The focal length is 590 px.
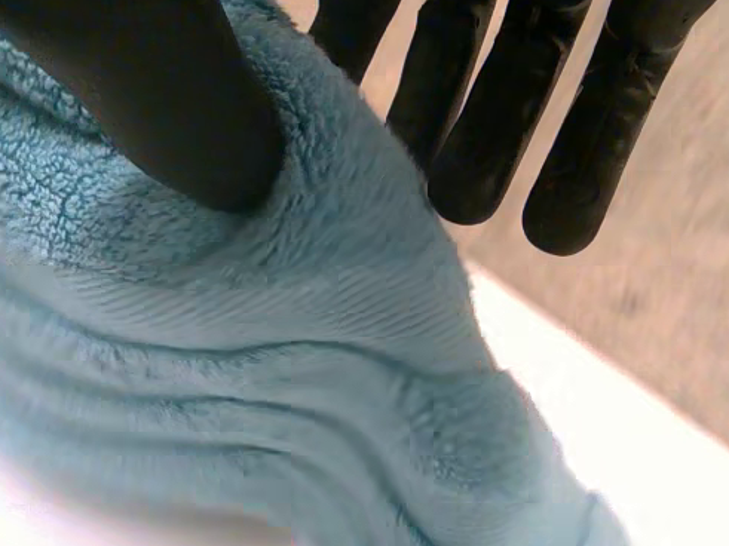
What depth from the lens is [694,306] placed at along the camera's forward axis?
1.942 feet

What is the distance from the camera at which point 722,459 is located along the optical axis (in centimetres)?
57.8

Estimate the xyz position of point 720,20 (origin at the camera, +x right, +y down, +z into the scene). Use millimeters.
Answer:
(340, -241, 530)

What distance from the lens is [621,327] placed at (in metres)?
0.637

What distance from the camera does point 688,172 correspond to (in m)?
0.571

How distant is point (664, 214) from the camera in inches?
23.27

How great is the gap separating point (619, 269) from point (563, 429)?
8.20 inches

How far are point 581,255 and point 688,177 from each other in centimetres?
13.6

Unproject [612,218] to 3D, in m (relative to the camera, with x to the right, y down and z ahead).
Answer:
(0.267, -0.059, 0.620)

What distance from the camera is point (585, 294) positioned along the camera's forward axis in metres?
0.652

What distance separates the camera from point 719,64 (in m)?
0.538

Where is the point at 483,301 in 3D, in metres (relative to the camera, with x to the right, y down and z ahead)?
(0.132, 0.032, 0.652)

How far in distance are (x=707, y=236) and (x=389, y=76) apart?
0.415 m

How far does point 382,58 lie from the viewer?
2.429 ft

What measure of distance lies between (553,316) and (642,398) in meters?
0.126

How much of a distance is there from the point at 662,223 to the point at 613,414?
20.2 centimetres

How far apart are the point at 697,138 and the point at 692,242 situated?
0.104 meters

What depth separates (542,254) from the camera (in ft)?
2.198
